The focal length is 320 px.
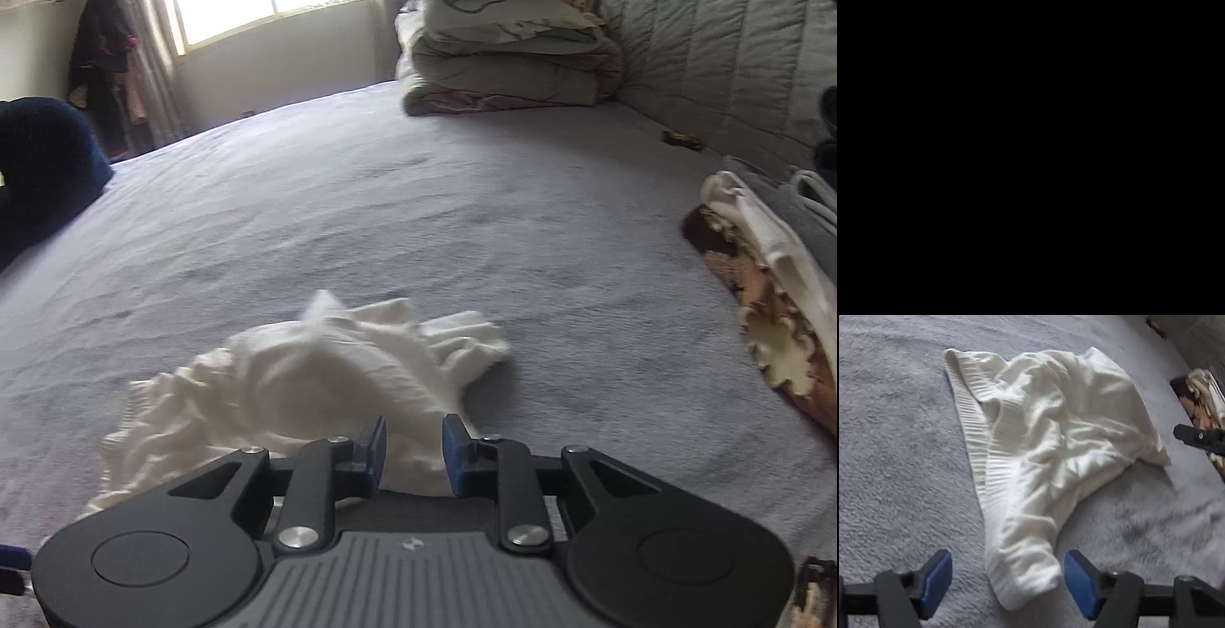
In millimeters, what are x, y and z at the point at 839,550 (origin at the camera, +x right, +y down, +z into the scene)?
(-99, 41, 143)

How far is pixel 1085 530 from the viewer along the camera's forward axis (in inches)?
10.14

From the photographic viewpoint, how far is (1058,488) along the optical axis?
0.245 metres

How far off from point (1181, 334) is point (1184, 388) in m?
0.419

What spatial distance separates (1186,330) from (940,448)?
3.319 feet

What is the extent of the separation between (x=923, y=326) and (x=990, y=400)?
0.111m

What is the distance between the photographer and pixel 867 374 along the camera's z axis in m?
0.204

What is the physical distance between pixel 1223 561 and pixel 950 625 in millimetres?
380

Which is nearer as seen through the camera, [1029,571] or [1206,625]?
[1206,625]

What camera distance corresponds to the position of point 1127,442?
13.64 inches

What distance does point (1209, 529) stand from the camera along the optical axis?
1.309 ft

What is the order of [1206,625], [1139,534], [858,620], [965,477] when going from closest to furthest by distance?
1. [1206,625]
2. [858,620]
3. [965,477]
4. [1139,534]

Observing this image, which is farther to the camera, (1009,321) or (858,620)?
(1009,321)

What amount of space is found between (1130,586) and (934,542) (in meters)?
0.124

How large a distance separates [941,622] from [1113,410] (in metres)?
0.276

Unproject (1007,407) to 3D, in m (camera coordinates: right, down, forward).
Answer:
(-0.018, -0.050, 0.246)

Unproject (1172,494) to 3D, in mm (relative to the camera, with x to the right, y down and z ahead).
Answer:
(177, 28, 379)

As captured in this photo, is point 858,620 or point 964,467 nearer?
point 858,620

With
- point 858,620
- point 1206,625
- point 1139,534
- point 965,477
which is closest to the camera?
point 1206,625

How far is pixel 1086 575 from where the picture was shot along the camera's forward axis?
0.108 m

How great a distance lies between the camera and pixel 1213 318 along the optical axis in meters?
0.845

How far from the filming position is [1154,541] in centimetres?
30.5

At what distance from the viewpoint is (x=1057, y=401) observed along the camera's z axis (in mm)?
289
